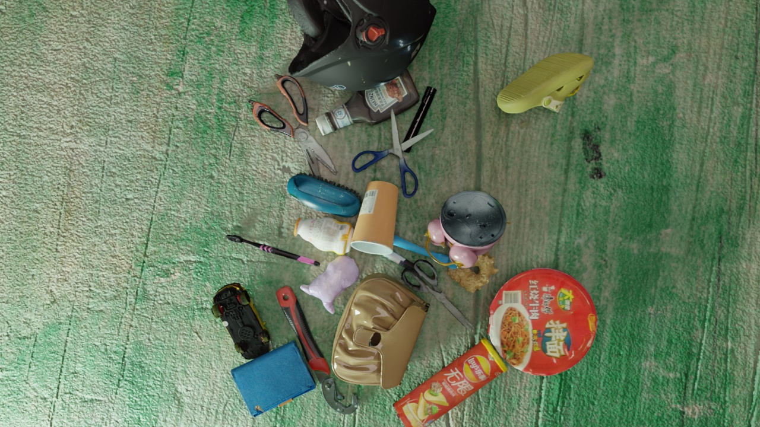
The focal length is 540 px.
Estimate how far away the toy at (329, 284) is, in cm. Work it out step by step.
Edges: (352, 258), (318, 299)
Real size parallel to the image plane: about 9.9 cm
Size in the image = sqrt((352 - 318)^2 + (299 - 258)^2) = 53 px
Depth = focal length * real size / size in the image = 540 * 9.9 / 53 = 100.9 cm
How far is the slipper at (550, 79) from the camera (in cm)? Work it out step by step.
Edges: (508, 113), (586, 55)
Real size parallel to the image plane: about 18.0 cm
Size in the image = sqrt((586 - 508)^2 + (113 - 55)^2) = 97 px
Depth = focal length * real size / size in the image = 540 * 18.0 / 97 = 100.2 cm
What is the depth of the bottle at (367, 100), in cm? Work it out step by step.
Edges: (319, 129), (415, 86)
Real size parallel to the image plane: about 19.8 cm
Size in the image = sqrt((415 - 319)^2 + (129 - 86)^2) = 105 px
Depth = focal length * real size / size in the image = 540 * 19.8 / 105 = 101.8 cm
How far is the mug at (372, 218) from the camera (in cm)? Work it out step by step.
Edges: (381, 181), (371, 254)
Real size parallel to the image plane: about 13.5 cm
Size in the image = sqrt((381 - 371)^2 + (254 - 181)^2) = 74 px
Depth = focal length * real size / size in the image = 540 * 13.5 / 74 = 98.5 cm
